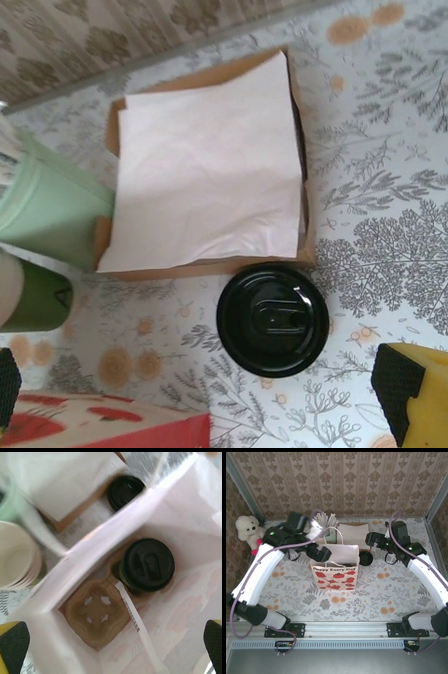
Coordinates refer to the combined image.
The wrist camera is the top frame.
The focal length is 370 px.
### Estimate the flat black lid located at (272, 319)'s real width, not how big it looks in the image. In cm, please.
Around 8.8 cm across.

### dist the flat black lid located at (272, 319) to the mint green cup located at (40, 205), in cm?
22.7 cm or so.

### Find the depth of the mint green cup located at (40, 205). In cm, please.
It's about 32.8 cm away.

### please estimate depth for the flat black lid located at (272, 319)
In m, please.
Looks like 0.308 m.

